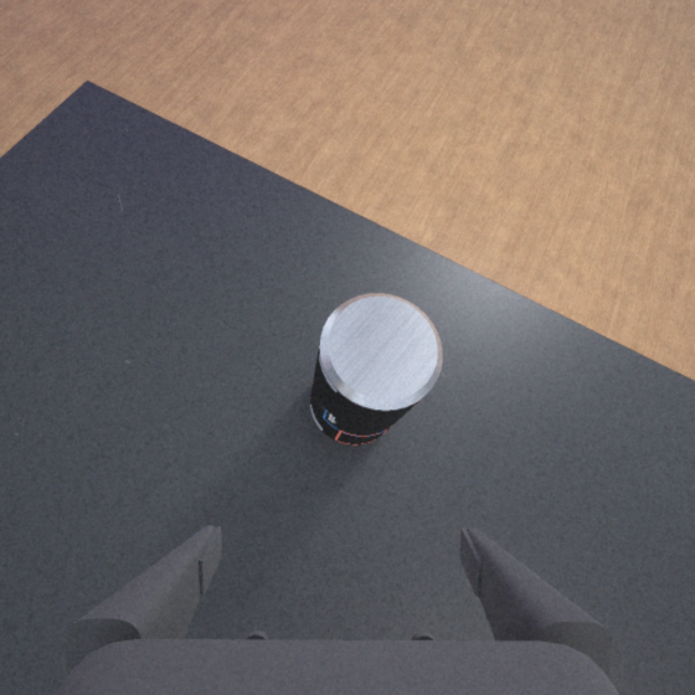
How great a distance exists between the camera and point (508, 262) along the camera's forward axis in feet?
4.17

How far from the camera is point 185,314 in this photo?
35.6 cm

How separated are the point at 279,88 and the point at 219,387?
1.36 meters

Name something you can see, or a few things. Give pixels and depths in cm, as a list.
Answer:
- can (372,366): 22.8 cm

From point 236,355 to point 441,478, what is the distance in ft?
0.59

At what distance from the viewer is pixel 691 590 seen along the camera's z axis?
12.86 inches

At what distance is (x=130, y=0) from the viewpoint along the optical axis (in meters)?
1.46

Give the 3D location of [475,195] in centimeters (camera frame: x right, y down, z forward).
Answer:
(38.5, -45.6, 134.4)

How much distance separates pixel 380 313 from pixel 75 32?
171.7cm

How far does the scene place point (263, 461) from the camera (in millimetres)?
323

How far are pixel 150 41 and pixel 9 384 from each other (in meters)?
1.52

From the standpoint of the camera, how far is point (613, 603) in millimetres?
317

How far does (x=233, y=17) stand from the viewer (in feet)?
4.89

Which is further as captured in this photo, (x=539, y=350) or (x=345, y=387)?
(x=539, y=350)

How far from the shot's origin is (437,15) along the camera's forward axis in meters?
1.62

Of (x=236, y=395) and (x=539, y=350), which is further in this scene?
(x=539, y=350)

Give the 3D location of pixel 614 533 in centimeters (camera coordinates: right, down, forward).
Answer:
(20.0, 13.9, 33.5)

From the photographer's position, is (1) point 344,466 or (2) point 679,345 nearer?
(1) point 344,466
